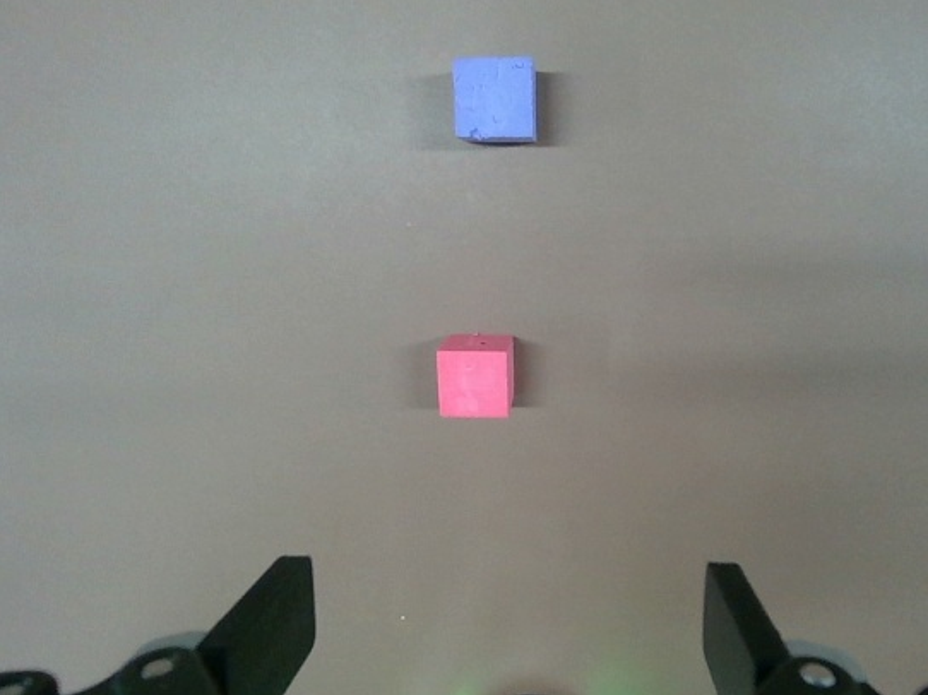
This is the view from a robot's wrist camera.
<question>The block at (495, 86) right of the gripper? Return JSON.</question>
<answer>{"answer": false}</answer>
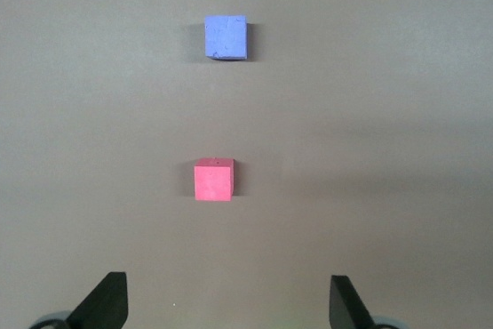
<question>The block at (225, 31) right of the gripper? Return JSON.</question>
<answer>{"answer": false}</answer>
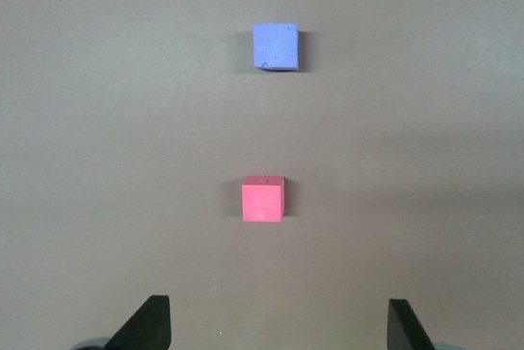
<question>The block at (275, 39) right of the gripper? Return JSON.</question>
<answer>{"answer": false}</answer>
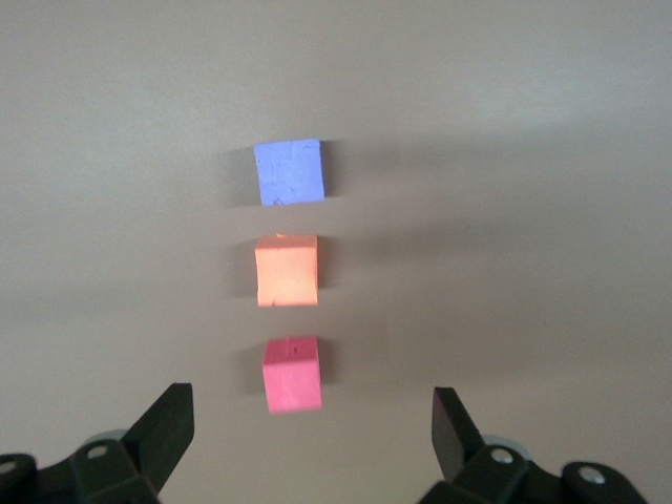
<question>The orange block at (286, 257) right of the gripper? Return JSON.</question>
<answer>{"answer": false}</answer>
